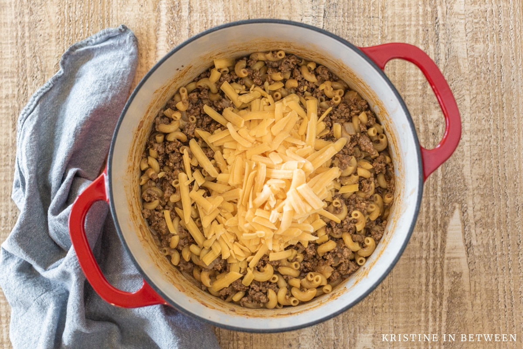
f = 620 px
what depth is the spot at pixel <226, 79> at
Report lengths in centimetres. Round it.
57 cm
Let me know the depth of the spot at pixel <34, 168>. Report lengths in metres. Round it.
0.58 m
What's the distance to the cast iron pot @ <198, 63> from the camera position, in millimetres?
556 mm
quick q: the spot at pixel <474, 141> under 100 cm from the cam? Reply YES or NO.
YES
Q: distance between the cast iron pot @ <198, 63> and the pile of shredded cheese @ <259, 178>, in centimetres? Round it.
12 cm
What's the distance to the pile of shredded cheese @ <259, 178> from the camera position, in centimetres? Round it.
54 cm
